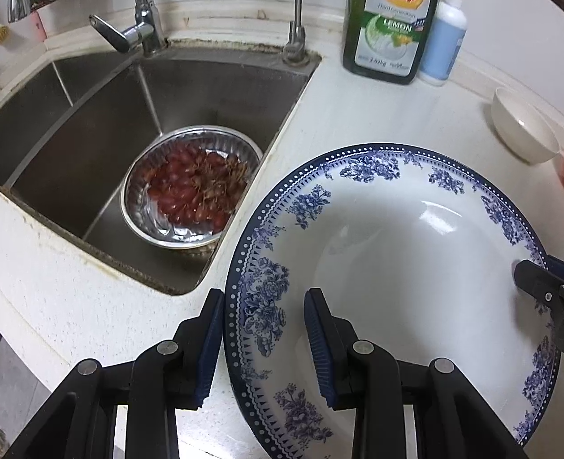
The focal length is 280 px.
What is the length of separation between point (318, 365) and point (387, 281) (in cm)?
7.0

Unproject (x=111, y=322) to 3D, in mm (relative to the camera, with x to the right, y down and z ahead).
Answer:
(-116, 65, 155)

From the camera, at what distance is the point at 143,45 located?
36.4cm

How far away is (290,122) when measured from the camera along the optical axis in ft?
0.842

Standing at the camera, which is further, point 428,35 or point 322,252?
point 428,35

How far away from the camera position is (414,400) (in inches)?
2.60

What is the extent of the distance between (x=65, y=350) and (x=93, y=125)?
1.215 feet

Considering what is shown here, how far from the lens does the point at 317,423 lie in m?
0.093

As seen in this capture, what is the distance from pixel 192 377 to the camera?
0.225 feet

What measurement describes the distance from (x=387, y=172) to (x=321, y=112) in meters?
0.139

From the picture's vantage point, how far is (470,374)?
0.364ft

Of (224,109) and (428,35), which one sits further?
(224,109)

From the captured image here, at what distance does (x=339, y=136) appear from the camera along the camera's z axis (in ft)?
0.814

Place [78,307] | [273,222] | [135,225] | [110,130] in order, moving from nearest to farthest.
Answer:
[273,222], [78,307], [135,225], [110,130]

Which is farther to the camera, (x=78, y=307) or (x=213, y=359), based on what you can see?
(x=78, y=307)

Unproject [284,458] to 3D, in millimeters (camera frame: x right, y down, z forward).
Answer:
(3, 87, 78)

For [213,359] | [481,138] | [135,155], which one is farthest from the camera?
[135,155]

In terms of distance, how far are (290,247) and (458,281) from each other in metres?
0.105

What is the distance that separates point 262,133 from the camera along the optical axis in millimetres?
457

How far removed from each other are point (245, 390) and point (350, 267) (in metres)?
0.081

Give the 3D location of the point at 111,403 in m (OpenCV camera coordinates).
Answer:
(-0.050, 0.053, 0.059)

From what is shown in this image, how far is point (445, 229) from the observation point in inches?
5.99

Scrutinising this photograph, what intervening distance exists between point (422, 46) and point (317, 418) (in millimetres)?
382
